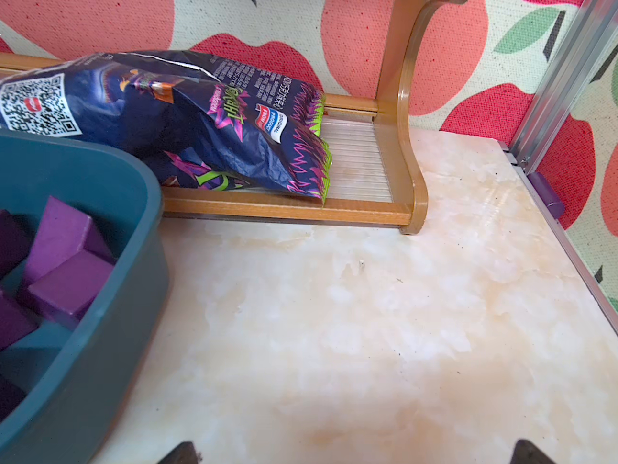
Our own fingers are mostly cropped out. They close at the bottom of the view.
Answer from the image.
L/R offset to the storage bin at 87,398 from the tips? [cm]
9.9 cm left

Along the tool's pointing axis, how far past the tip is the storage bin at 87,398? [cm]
2.5 cm

